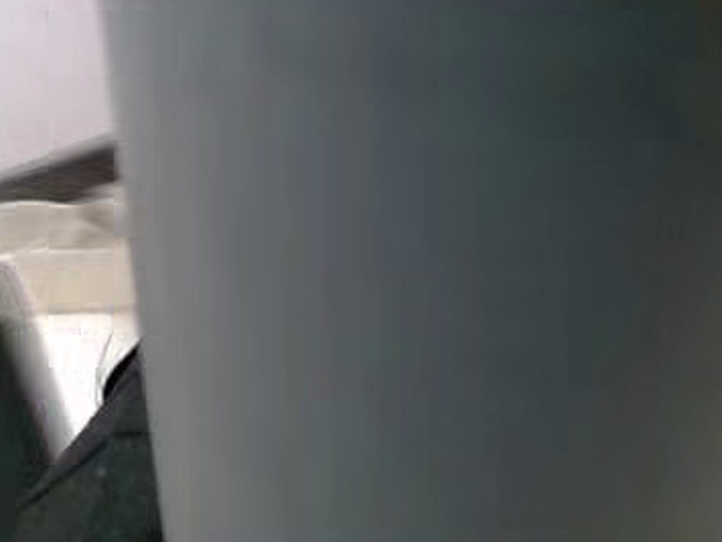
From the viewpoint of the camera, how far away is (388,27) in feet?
0.135

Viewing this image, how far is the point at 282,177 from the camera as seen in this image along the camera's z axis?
0.046m

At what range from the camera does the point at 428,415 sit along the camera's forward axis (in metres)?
0.051

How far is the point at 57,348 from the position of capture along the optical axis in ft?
1.225

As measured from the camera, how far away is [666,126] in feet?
0.141

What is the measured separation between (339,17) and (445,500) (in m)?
0.031

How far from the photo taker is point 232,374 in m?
0.054

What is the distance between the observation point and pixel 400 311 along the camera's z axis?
0.048 metres

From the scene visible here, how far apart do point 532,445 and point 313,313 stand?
1.6cm

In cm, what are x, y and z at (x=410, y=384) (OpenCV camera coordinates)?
(0.3, 0.7, 5.0)

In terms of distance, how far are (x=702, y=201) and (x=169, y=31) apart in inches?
1.22

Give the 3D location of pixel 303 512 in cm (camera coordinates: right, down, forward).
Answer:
(-0.4, 1.6, 5.7)

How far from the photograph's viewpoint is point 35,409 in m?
0.340

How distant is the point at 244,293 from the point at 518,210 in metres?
0.017

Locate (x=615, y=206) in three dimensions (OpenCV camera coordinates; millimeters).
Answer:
(14, -4, 45)

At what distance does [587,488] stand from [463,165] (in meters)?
0.024

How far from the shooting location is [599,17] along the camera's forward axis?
1.60 inches
